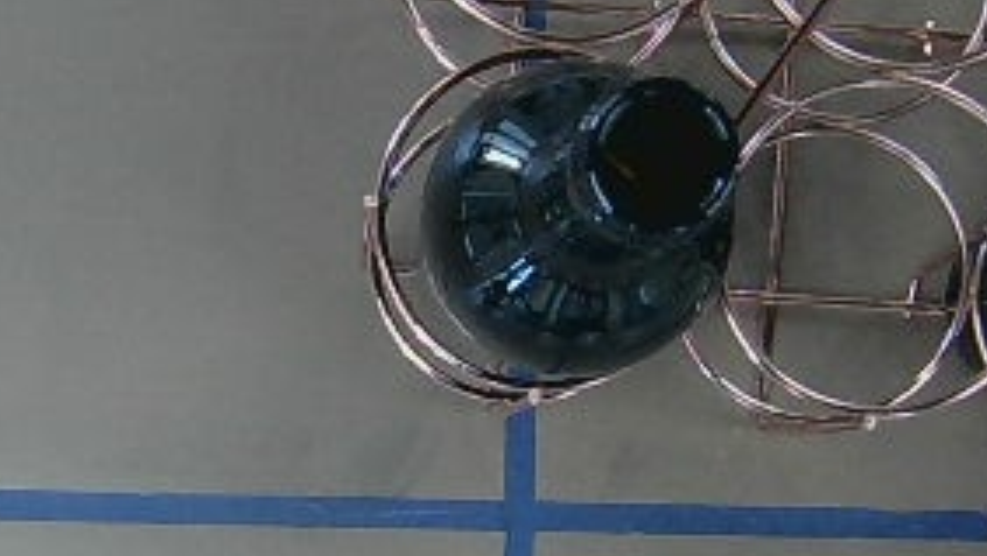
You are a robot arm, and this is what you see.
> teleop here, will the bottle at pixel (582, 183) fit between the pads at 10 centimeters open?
yes
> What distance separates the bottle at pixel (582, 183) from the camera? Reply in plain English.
The depth is 27.4 centimeters.
